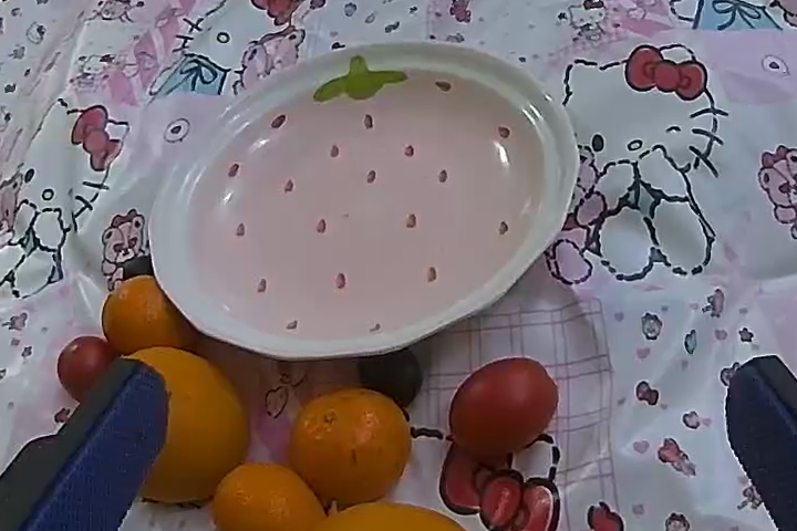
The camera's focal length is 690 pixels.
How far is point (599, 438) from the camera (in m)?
0.218
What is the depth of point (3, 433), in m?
0.245
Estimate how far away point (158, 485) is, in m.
0.214
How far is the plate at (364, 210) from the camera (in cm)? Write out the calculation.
Physical size ≈ 19.6 cm
Edge pixels: (169, 297), (557, 103)
Size in pixels = √((557 − 169)² + (297 − 103)²) = 434 px
Depth = focal length × physical size / size in pixels = 690 × 19.6 / 434 = 31.2 cm
